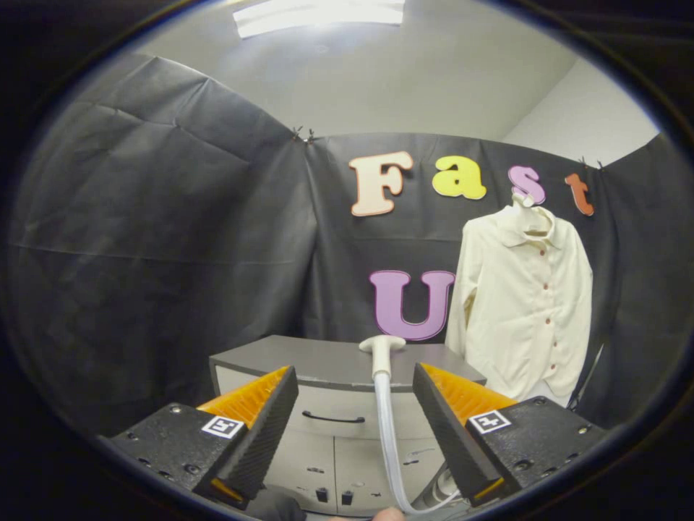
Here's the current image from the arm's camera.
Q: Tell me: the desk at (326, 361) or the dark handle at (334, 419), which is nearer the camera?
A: dark handle
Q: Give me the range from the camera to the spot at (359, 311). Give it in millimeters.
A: 861
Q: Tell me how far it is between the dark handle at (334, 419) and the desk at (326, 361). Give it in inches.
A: 6.2
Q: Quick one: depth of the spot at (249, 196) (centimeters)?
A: 68.9
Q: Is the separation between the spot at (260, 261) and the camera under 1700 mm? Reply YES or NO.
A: YES
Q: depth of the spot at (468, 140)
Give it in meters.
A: 0.917
